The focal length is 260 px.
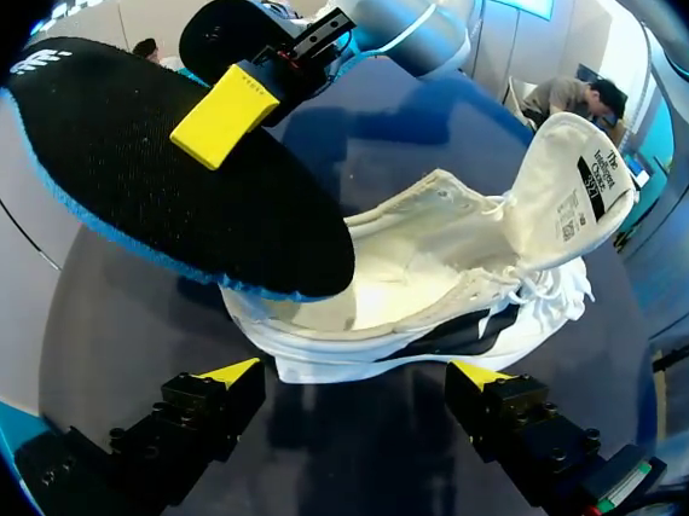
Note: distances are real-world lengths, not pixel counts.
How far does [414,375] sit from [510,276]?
0.359 feet

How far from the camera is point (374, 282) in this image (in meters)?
0.178

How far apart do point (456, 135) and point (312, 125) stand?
0.238 m

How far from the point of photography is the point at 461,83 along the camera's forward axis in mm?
538

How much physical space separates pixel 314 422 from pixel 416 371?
0.283 ft

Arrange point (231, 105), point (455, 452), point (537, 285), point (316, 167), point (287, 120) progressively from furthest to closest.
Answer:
point (287, 120), point (316, 167), point (455, 452), point (537, 285), point (231, 105)

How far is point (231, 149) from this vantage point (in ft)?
0.246

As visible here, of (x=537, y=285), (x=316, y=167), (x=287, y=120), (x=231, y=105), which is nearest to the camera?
(x=231, y=105)

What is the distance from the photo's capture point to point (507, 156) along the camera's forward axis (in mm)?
329

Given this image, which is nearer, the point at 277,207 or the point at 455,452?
the point at 277,207

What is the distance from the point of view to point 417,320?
105mm

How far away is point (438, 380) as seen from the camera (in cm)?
17.1

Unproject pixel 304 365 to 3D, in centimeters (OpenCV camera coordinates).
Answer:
(-2.8, 7.3, 16.2)

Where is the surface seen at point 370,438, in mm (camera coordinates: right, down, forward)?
(17, 129, 150)

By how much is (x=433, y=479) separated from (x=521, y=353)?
0.119 meters

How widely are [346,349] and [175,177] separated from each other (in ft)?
0.335

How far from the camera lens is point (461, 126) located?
379 mm

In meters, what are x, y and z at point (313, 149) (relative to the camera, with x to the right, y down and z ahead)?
(-0.045, -0.155, 0.340)

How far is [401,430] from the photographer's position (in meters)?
0.152

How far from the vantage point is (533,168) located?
0.102 metres

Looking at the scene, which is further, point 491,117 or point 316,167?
point 491,117
